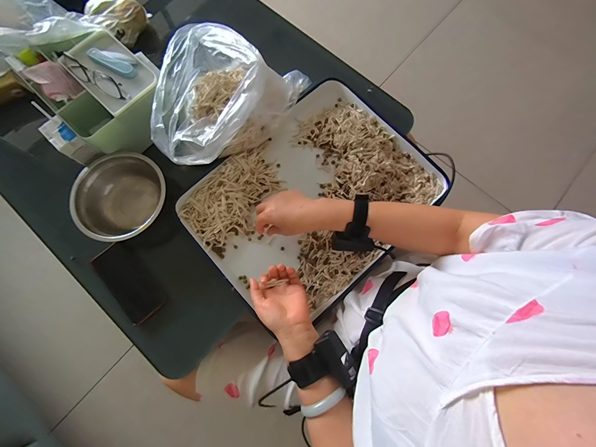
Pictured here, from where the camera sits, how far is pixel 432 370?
0.245 m

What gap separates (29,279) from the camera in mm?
999

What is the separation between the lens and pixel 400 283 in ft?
1.431

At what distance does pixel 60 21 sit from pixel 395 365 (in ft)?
2.516

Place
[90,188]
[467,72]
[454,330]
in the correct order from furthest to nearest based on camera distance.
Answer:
1. [467,72]
2. [90,188]
3. [454,330]

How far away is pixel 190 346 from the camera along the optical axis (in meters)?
0.503

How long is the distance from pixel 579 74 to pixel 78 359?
212.6 cm

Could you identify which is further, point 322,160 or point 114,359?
point 114,359

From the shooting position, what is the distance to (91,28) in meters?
0.532

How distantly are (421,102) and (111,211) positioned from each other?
128.5cm

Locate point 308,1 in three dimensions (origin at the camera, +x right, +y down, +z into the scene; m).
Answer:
(0.046, -0.981, 1.192)

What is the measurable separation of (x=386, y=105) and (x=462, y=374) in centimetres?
56.2

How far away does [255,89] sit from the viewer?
41.1cm

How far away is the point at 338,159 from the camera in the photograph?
1.845 feet

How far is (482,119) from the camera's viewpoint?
1.180 m

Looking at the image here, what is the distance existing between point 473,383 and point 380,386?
0.301ft

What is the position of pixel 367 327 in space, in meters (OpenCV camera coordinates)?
(0.103, 0.154, 0.401)

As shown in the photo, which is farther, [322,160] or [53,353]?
[53,353]

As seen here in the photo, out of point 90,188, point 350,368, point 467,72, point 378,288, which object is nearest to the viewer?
point 350,368

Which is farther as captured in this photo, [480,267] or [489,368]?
[480,267]

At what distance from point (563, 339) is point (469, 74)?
1.334 m

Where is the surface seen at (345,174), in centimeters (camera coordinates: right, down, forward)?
(9.5, -9.8, 54.3)

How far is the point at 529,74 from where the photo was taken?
1.070m
